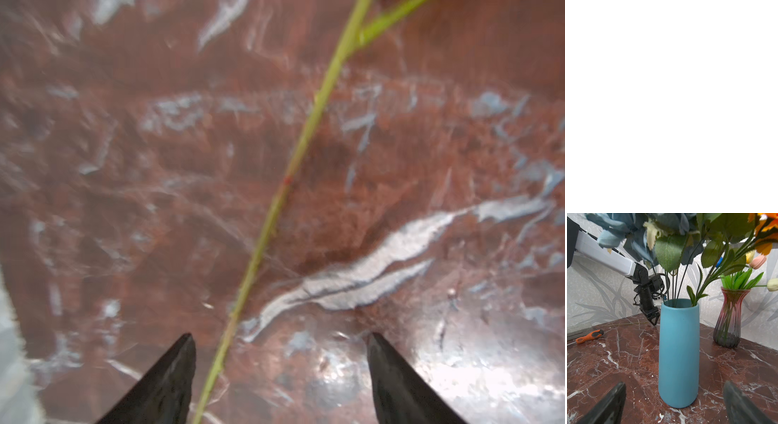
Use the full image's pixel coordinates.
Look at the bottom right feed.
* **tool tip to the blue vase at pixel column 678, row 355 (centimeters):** 12.9
